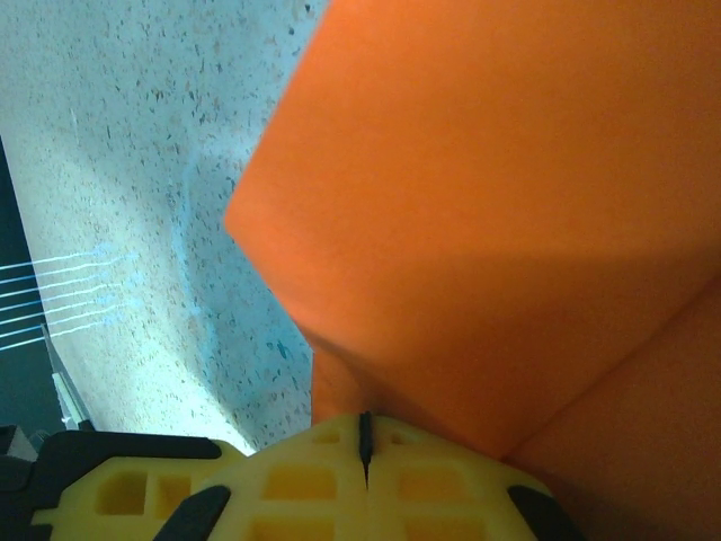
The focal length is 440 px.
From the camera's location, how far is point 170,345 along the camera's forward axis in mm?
191

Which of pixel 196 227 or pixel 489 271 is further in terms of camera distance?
pixel 196 227

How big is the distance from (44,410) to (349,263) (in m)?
0.74

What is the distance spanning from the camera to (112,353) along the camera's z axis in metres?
0.29

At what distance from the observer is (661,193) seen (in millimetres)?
46

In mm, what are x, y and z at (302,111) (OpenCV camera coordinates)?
(-11, -31, 83)

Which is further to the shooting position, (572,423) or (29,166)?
(29,166)

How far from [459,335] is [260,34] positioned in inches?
2.95

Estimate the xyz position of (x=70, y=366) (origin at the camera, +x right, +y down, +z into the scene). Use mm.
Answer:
(-319, 100, 477)

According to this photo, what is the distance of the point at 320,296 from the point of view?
9.1cm

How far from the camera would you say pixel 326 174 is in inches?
3.18

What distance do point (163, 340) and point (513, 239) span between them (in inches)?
7.02

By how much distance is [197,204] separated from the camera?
13.6cm

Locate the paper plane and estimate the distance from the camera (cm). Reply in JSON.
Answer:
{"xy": [507, 225], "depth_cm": 5.9}

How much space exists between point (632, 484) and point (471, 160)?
0.05 m

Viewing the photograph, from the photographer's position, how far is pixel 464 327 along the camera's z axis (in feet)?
0.22

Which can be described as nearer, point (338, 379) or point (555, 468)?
point (555, 468)

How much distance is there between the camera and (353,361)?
0.294ft
